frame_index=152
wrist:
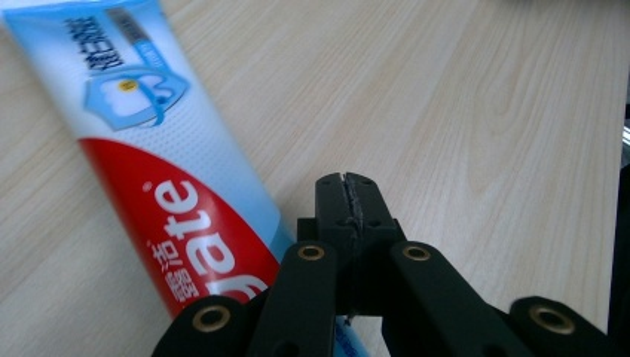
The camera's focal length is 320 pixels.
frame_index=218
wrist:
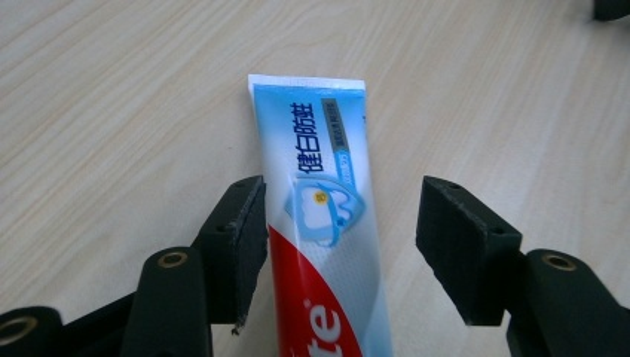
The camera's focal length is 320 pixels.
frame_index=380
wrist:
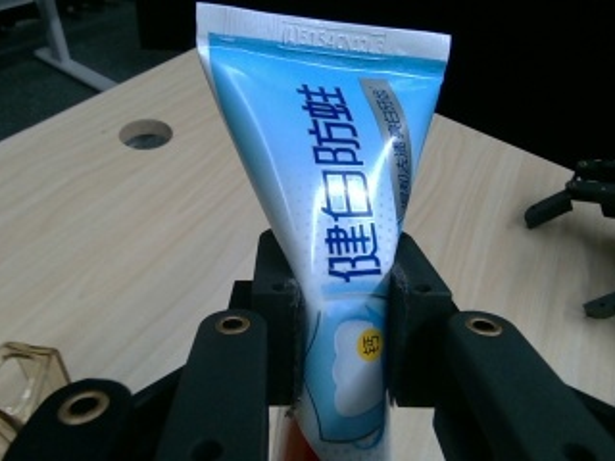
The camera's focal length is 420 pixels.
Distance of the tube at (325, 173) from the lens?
8.7 cm
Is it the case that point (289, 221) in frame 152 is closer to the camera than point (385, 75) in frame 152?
Yes
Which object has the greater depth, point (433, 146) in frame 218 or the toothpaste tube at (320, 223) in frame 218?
Point (433, 146) in frame 218
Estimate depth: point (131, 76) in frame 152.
11.6 cm
